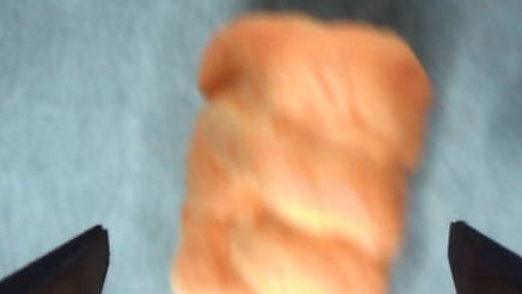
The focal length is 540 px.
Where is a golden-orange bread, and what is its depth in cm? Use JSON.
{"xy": [298, 210], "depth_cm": 11.4}
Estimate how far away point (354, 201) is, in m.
0.114
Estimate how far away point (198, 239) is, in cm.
12.7
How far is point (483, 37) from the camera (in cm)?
14.4
